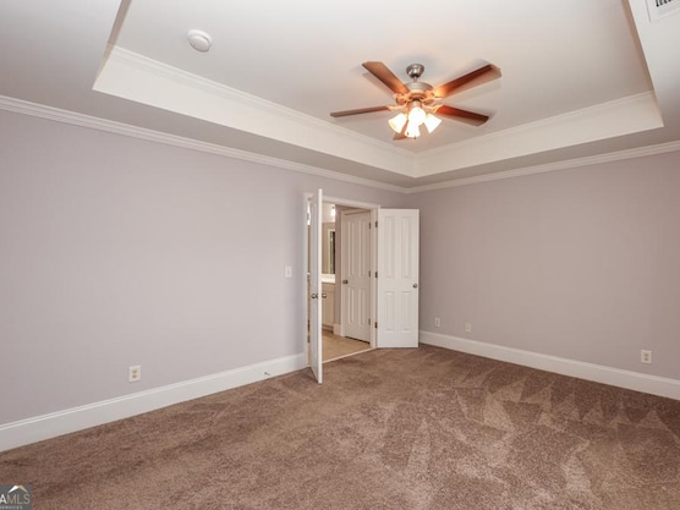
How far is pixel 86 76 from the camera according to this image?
7.43ft

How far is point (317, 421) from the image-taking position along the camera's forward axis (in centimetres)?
297

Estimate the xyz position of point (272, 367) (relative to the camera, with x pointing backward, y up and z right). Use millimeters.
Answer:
(-4034, -1291, -776)

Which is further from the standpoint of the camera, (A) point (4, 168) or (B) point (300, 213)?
(B) point (300, 213)

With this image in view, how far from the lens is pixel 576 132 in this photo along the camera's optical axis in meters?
3.41

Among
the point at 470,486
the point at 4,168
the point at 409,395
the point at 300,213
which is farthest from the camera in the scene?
the point at 300,213

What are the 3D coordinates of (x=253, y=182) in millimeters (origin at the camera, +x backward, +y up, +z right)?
(-3926, 807, -959)

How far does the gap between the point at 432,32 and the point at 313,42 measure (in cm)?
78

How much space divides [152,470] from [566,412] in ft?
11.0

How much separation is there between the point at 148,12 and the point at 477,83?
2.01 m

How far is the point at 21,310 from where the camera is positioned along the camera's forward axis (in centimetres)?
266

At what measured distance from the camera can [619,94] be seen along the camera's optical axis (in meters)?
3.00

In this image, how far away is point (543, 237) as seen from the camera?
4.23 m

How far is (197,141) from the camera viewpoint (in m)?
3.47

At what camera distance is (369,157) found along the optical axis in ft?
14.1

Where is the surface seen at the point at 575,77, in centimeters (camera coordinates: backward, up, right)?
(-274, 141, 188)

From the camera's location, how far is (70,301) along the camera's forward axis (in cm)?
284

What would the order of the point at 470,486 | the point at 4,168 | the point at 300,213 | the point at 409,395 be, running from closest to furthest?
the point at 470,486
the point at 4,168
the point at 409,395
the point at 300,213

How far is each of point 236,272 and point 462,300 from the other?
317 cm

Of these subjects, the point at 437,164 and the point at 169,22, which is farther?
the point at 437,164

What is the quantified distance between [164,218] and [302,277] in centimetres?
170

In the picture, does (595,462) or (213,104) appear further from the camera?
(213,104)

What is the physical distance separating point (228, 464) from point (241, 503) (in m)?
0.42
